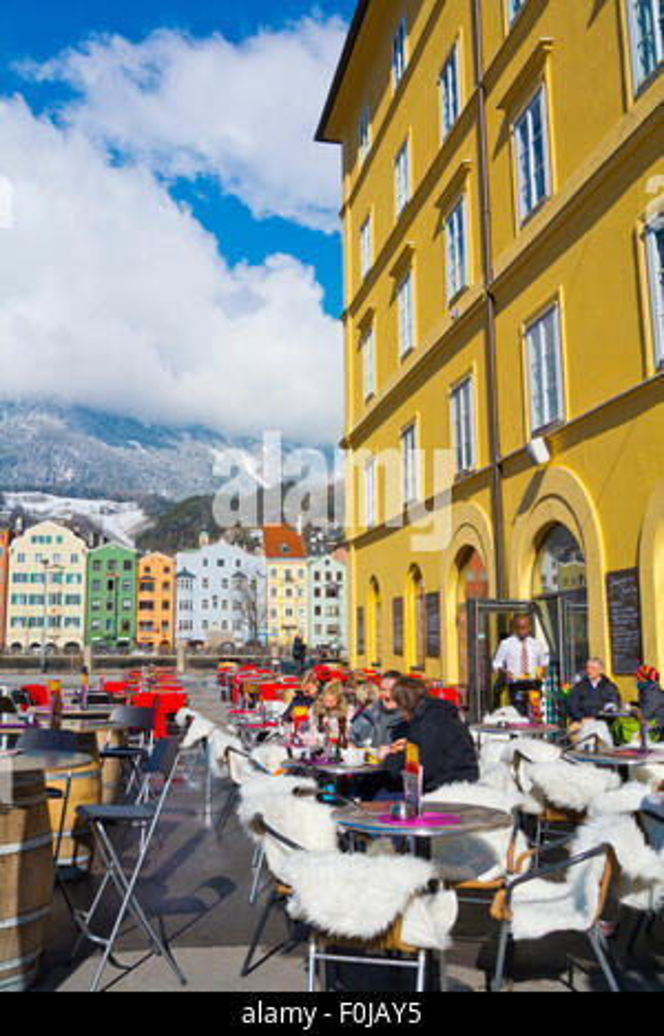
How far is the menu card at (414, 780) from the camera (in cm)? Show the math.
Edge pixels: (412, 743), (411, 817)
Actual span ≈ 36.1 cm
Apparent span = √((412 - 411)² + (817 - 743)²) = 74 px
Focal length ≈ 890 px
Distance = focal length · actual span / apparent span = 890 · 36.1 / 74 = 434.2 cm
